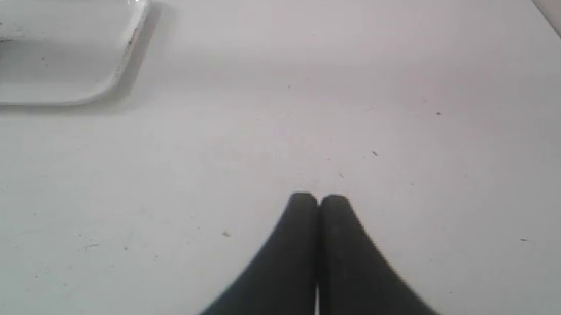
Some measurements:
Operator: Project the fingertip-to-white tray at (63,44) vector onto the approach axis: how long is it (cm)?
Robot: 34.3
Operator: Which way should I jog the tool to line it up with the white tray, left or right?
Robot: left
